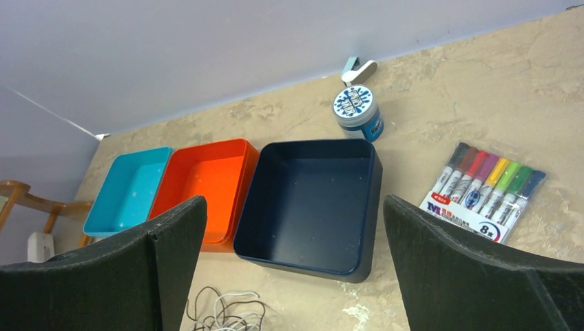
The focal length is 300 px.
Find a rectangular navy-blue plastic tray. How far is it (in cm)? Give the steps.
Position in the image: (305, 234)
Endpoints: (247, 195), (377, 214)
Size in pixels = sqrt((377 - 247)^2 + (214 - 195)^2) = 131 px
Actual size: about 19.2 cm
Depth = focal length * actual size / size in pixels = 300 * 19.2 / 131 = 44.0 cm
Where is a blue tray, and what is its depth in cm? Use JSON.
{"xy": [120, 209], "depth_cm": 65.9}
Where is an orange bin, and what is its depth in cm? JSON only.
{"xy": [209, 168], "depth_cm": 59.9}
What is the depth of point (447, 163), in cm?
39.1
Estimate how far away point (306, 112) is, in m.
0.562
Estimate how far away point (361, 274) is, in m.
0.357
